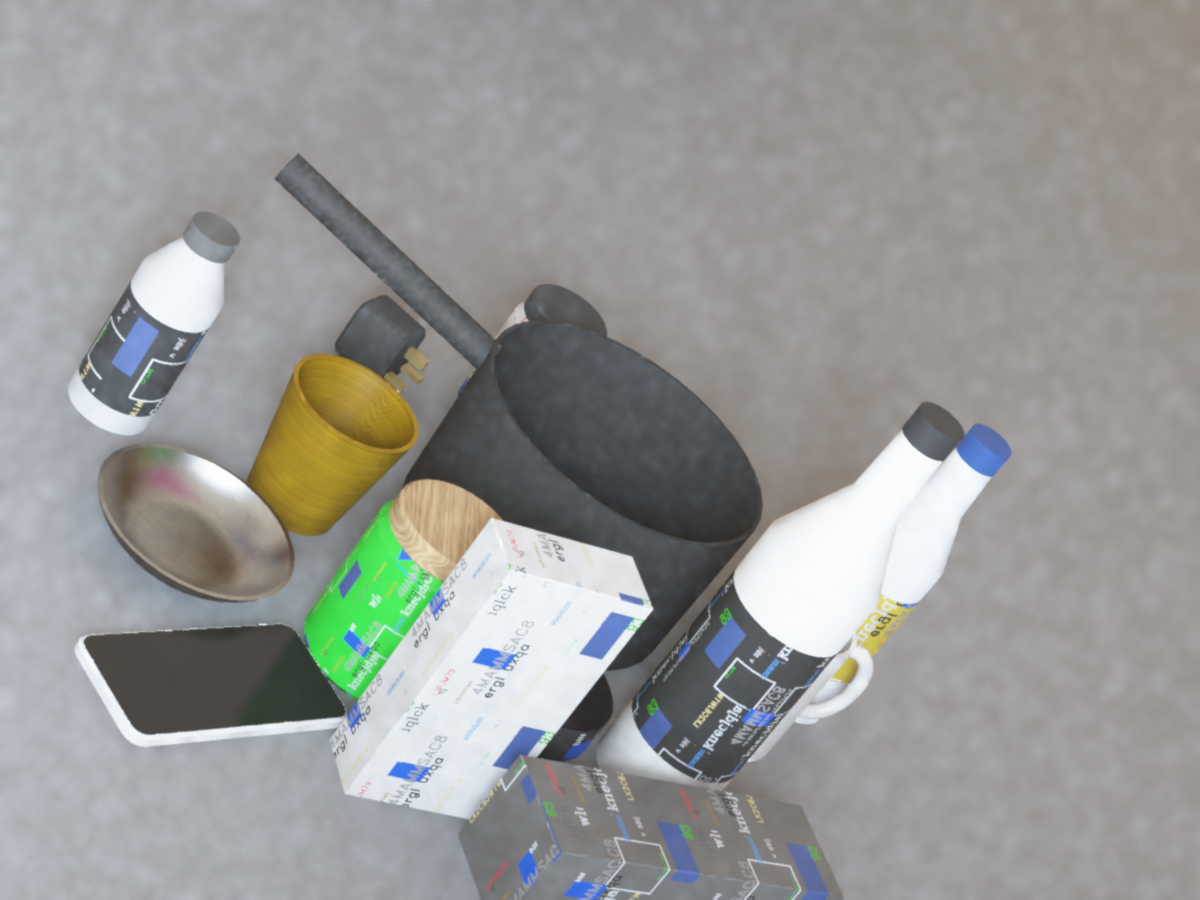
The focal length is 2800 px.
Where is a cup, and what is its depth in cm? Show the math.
Location: (320, 457)
Edges: (263, 496), (381, 377)
Size in the image = sqrt((381 - 263)^2 + (496 - 377)^2) = 168 px
Physical size: about 10.3 cm
Depth = focal length * physical size / size in the image = 2800 * 10.3 / 168 = 171.7 cm
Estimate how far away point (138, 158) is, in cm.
189.2
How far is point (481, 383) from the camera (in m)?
1.703
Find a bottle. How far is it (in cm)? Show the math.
Location: (155, 328)
Edges: (95, 424), (223, 218)
Size in the image = sqrt((223 - 95)^2 + (424 - 218)^2) = 243 px
Physical size: about 14.6 cm
Depth = focal length * physical size / size in the image = 2800 * 14.6 / 243 = 168.2 cm
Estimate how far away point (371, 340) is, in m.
1.824
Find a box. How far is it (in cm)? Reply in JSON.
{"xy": [637, 840], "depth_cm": 150.4}
